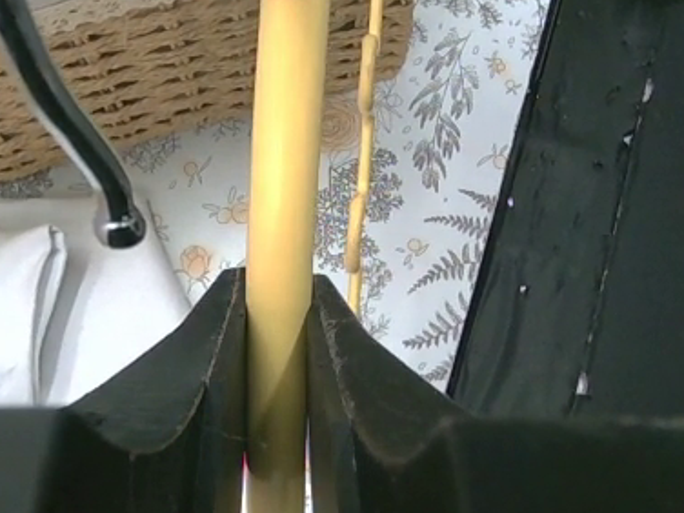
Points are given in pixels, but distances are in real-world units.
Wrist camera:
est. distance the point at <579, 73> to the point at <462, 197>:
4 inches.
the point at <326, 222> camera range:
16 inches.
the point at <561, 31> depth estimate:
18 inches.
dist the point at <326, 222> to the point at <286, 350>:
12 inches.
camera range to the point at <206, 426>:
3 inches.
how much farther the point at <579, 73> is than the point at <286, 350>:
13 inches.
